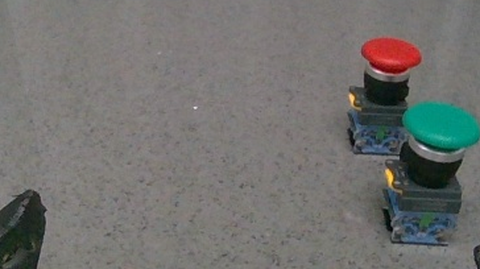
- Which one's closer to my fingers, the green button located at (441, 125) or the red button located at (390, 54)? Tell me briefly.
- I'd say the green button.
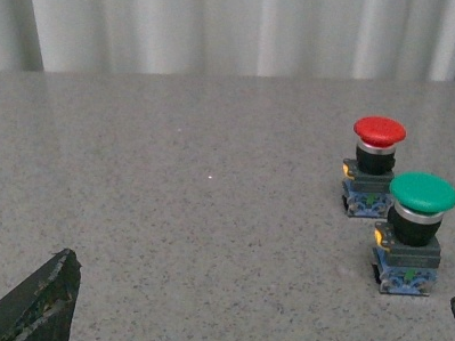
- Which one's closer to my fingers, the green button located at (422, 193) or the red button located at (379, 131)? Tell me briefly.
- I'd say the green button.
